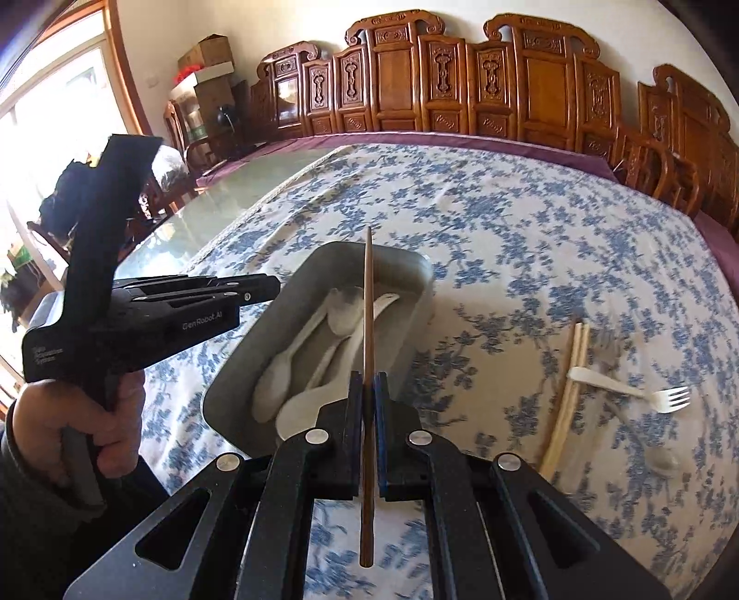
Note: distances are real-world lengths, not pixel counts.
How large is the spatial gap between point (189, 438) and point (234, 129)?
180.8 centimetres

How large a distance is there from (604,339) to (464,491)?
0.843 feet

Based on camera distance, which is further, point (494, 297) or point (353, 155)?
point (353, 155)

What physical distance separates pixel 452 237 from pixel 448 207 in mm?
80

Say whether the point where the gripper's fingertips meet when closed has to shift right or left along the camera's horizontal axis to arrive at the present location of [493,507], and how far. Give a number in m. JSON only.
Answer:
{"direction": "right", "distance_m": 0.033}

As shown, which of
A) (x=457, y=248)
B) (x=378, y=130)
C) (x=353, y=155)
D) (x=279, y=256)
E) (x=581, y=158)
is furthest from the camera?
(x=378, y=130)

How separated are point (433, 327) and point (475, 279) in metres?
0.08

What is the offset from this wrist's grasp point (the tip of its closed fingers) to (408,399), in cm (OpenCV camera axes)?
(3.1, 3.2, 8.6)

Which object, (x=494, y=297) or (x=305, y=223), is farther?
(x=305, y=223)

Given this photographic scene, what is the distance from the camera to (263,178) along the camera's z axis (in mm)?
648

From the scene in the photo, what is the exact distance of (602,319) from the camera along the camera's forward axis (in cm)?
22.1

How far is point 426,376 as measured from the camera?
22.5cm

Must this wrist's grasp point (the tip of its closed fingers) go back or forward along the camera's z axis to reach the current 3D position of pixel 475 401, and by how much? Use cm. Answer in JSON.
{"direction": "forward", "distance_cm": 7.3}

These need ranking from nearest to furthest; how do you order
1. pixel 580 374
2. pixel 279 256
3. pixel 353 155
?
pixel 580 374
pixel 279 256
pixel 353 155

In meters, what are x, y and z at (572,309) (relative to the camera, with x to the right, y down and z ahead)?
(0.208, -0.002, 0.236)

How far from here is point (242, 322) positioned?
30.4cm

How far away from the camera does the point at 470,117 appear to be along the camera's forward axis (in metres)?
0.97

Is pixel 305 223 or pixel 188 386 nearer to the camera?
pixel 188 386

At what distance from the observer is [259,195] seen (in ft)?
1.86

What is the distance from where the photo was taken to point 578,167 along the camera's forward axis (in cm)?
69.7

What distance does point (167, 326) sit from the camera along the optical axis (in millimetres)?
100

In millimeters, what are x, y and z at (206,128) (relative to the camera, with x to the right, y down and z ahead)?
(-1031, -1169, 1319)

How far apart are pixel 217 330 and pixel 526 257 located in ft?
1.06

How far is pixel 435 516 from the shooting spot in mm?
51

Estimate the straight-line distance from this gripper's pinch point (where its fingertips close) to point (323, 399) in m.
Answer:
0.09

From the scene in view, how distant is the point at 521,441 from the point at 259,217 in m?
0.52

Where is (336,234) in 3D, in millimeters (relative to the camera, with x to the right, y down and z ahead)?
(-43, -108, 388)
